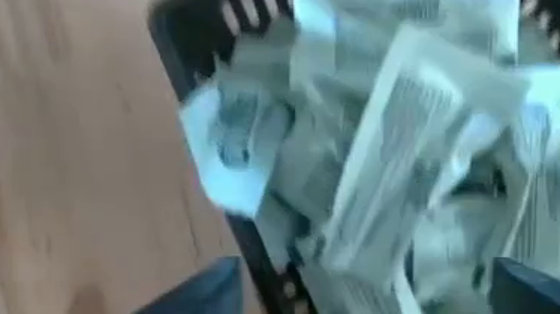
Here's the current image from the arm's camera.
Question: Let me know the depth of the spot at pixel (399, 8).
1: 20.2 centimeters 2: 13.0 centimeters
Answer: 2

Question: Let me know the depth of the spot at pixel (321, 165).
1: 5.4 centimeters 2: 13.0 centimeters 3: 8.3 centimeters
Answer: 2

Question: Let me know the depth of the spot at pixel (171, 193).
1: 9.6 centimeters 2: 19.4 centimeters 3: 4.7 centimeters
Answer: 2

